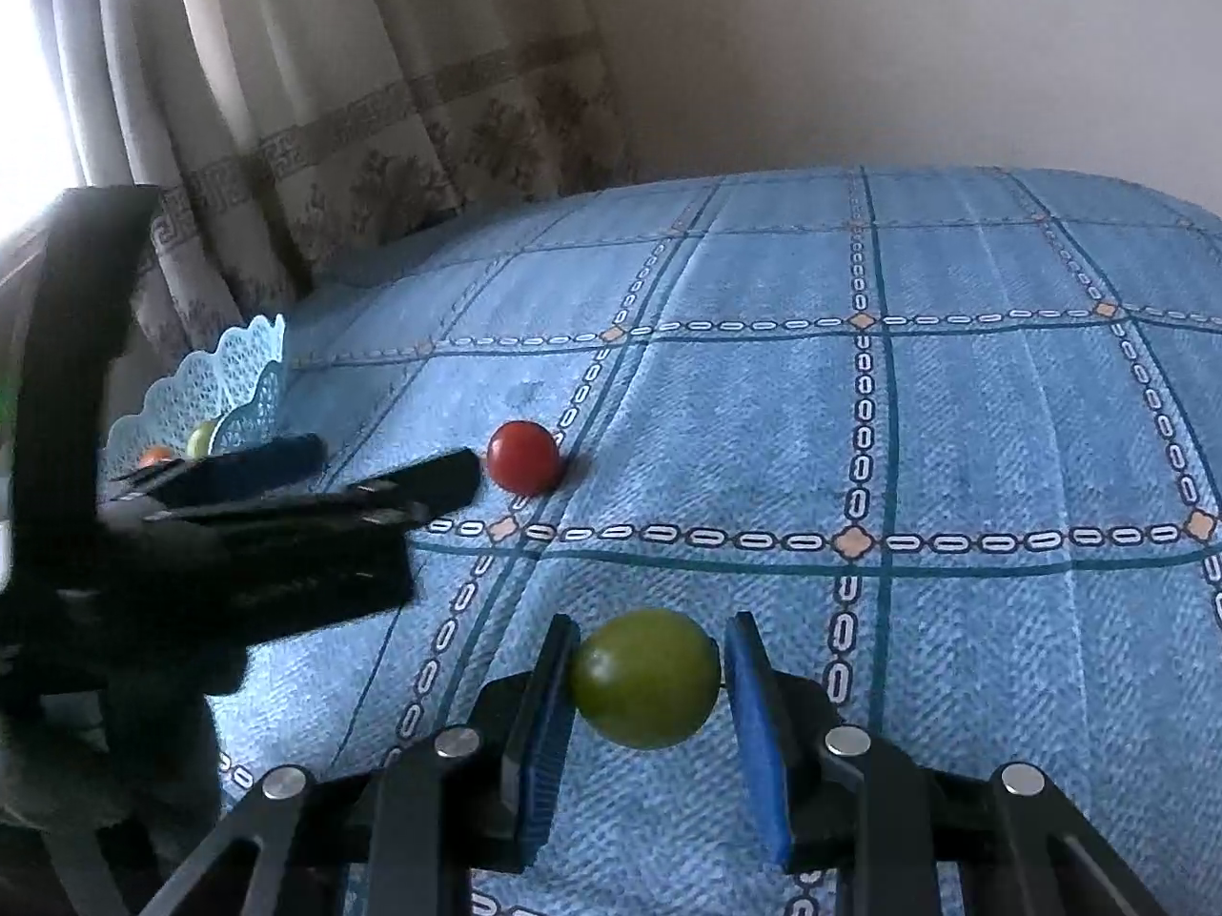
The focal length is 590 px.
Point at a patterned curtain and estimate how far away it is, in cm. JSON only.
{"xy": [354, 137], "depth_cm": 52.7}
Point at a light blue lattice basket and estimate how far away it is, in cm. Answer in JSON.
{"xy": [218, 385], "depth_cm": 34.7}
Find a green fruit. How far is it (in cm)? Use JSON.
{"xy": [647, 676], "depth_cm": 10.3}
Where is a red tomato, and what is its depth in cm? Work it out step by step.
Location: (521, 455)
Opposite edges: (523, 420), (523, 495)
Apparent span = 495 - 420 = 75 px
Physical span: about 2.8 cm
Depth = focal length * physical span / apparent span = 590 * 2.8 / 75 = 22.0 cm
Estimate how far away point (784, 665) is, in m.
0.153
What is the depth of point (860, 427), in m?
0.210
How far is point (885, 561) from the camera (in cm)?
16.8
